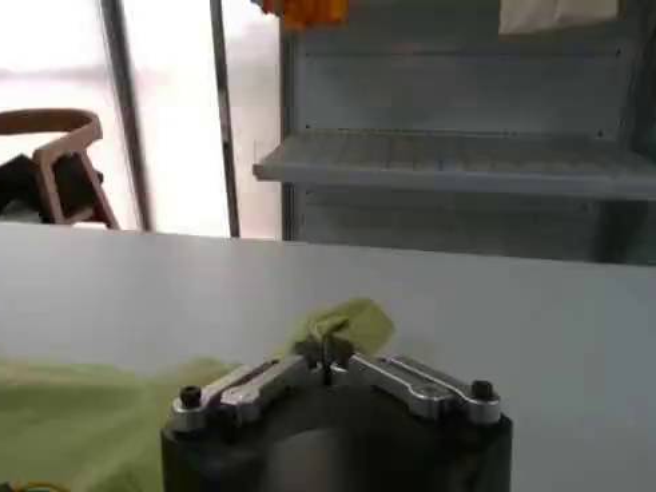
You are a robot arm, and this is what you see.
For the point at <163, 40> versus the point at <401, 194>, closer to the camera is the point at <401, 194>.
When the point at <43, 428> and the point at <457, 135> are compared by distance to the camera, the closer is the point at <43, 428>.
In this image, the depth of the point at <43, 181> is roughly 1.3 m.
